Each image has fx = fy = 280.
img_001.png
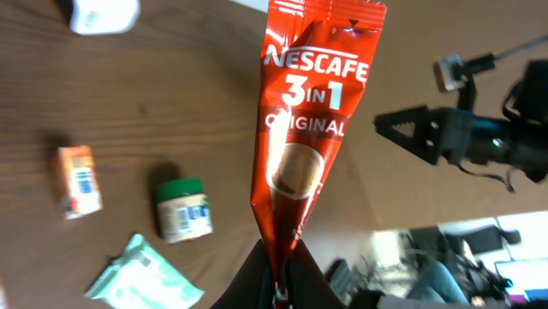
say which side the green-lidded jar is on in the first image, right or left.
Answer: Left.
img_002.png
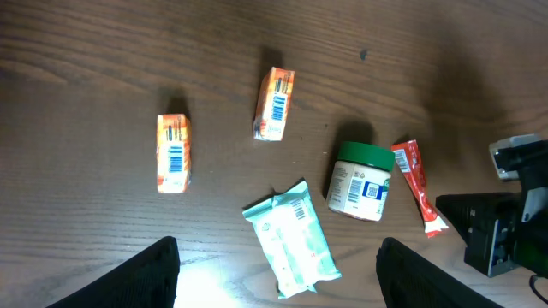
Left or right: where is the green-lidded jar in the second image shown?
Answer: Right.
